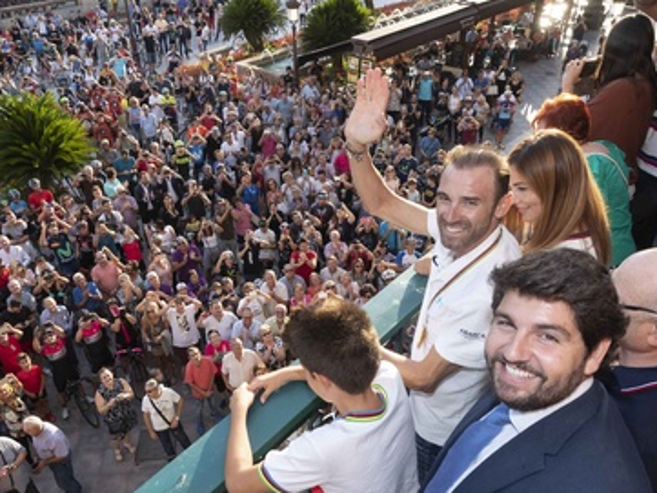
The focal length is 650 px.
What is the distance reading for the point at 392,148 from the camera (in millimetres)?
15379

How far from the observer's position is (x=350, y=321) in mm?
1878

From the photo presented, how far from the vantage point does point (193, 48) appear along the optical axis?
28.0 metres

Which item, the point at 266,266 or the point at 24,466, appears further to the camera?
the point at 266,266

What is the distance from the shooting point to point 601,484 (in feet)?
4.51

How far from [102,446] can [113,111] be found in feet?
36.6

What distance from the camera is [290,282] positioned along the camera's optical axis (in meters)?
9.31

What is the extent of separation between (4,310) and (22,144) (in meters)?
4.89

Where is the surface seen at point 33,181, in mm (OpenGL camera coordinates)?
(-5889, 1282, -12790)

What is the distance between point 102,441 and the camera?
8578 millimetres

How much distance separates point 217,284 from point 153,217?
4.34 m

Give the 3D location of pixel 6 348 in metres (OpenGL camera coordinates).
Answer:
(-4.16, -1.32, -8.11)

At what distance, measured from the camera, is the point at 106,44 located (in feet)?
78.6

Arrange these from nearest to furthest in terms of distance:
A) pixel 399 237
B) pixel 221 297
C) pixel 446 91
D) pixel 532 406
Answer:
pixel 532 406
pixel 221 297
pixel 399 237
pixel 446 91

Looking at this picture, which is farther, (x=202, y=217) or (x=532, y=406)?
(x=202, y=217)

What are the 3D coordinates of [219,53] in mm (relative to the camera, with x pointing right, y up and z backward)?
(-4434, 7678, -26468)

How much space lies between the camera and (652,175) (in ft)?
14.5

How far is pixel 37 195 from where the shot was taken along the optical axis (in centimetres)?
1256

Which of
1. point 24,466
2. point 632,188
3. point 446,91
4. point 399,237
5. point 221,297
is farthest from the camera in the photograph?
point 446,91

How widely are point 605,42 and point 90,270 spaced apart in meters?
9.05

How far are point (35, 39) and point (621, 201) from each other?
24.7m

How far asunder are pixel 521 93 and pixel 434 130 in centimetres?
711

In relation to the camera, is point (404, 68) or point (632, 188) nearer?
point (632, 188)
